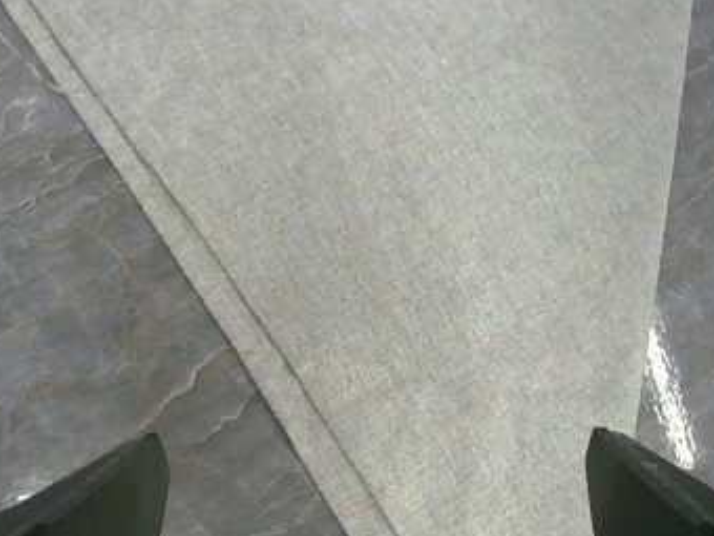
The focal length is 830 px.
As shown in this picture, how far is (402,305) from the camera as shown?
0.355 meters

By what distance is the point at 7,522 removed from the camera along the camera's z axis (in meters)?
0.102

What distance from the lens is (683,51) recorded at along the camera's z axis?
1.358ft

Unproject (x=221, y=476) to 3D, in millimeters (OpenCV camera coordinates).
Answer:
(-54, 84, 326)

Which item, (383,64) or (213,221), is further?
(383,64)

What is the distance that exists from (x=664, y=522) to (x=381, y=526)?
245mm

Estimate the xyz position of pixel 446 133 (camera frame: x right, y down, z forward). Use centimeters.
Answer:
(4.0, -5.9, 37.6)

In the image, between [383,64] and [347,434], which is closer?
[347,434]

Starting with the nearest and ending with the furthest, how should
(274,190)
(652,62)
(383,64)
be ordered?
(274,190) < (383,64) < (652,62)

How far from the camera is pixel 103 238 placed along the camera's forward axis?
335 millimetres

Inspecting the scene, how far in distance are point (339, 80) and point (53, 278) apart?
5.77 inches

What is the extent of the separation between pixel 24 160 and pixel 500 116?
0.205 m

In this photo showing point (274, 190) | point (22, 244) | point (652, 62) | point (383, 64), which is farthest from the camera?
point (652, 62)

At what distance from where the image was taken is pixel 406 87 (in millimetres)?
376

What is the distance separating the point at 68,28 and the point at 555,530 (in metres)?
0.293

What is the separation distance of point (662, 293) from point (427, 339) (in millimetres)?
121

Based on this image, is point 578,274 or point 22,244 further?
point 578,274

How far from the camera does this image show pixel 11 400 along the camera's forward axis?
315 mm

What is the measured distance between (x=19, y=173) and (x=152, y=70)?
0.068 m

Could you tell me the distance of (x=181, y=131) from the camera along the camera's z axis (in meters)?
0.349

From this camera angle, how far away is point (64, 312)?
32.6cm

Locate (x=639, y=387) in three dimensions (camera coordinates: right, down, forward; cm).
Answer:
(13.1, 5.5, 37.2)

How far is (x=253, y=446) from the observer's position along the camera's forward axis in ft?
1.086
